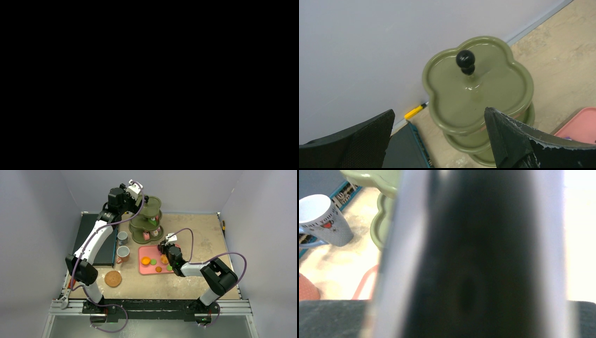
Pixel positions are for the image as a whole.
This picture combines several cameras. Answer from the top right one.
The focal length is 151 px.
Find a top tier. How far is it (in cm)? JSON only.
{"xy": [495, 87], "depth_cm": 26.0}
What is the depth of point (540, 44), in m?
0.542
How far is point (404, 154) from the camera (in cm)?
47.0
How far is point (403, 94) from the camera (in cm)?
52.5
